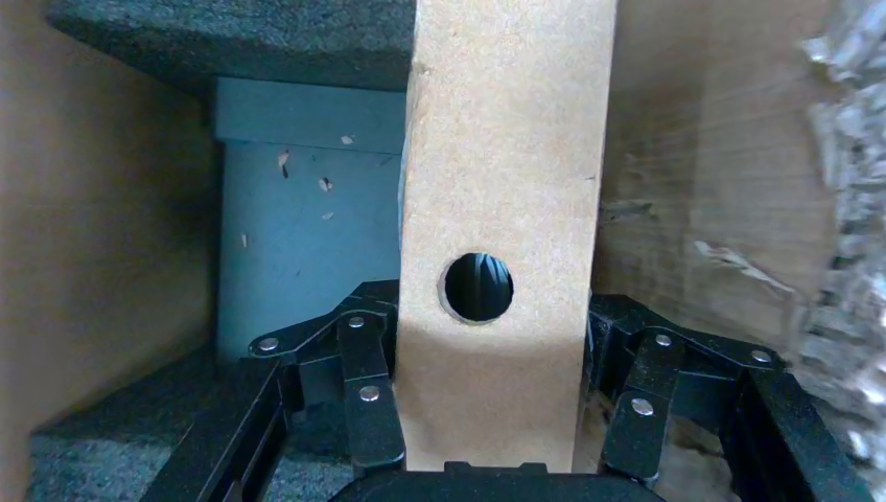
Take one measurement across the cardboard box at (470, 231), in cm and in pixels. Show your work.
Physical span ≈ 4.9 cm
Endpoints: (402, 225), (594, 242)
Apparent span = sqrt((594 - 402)^2 + (242 - 225)^2) = 193 px
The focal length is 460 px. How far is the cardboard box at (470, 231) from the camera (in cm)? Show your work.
Distance = focal length * physical span / apparent span = 460 * 4.9 / 193 = 11.7 cm
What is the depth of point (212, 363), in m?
0.364
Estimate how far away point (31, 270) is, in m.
0.238
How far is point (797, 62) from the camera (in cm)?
10.9
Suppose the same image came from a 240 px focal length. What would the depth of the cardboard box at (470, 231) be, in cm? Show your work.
Distance = focal length * physical span / apparent span = 240 * 4.9 / 193 = 6.1 cm
